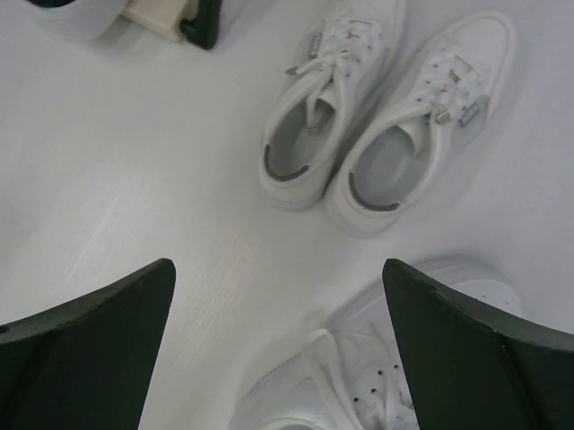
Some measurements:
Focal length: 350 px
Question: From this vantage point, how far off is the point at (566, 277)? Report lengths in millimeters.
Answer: 321

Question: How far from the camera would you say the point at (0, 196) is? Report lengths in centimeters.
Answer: 37.4

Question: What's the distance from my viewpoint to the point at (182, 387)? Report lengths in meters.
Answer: 0.342

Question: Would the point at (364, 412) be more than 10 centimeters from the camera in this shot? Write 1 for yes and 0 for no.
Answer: 1

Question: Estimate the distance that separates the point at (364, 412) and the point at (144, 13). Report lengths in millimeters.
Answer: 400

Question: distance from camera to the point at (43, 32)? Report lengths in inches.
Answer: 15.2

